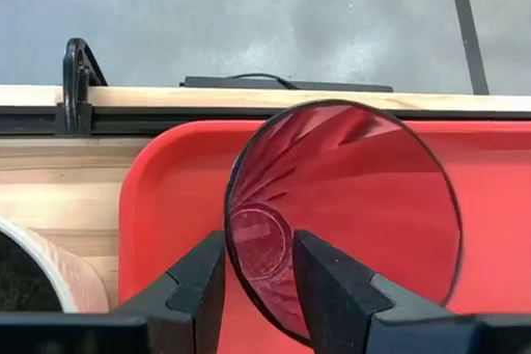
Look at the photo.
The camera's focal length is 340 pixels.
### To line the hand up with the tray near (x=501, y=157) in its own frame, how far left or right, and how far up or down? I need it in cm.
24.1 right, 2.4 down

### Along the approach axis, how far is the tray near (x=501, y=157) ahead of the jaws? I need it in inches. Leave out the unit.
8.2

